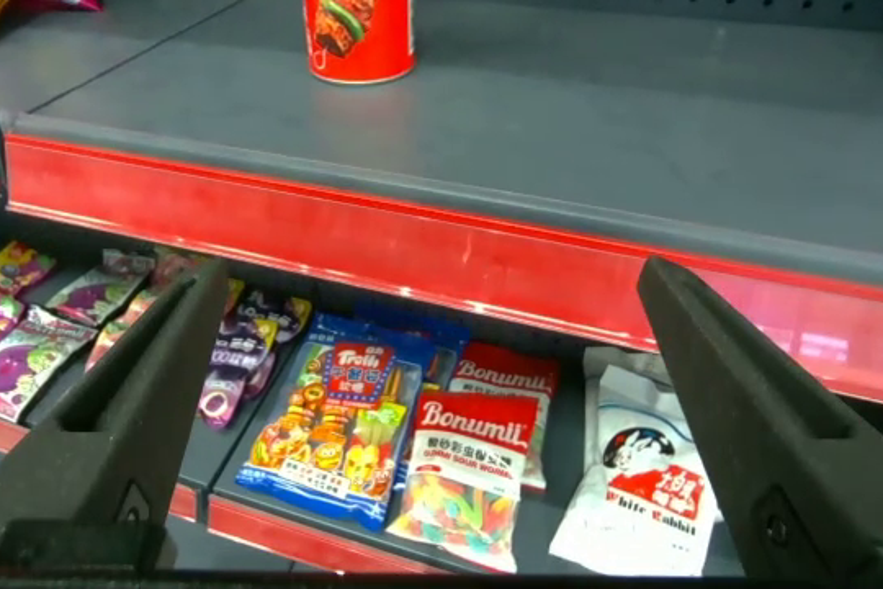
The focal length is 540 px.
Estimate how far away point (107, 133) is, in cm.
26.4
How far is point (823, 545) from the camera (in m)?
0.069
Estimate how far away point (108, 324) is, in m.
0.701
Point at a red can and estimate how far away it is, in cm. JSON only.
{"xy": [360, 30], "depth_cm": 28.8}
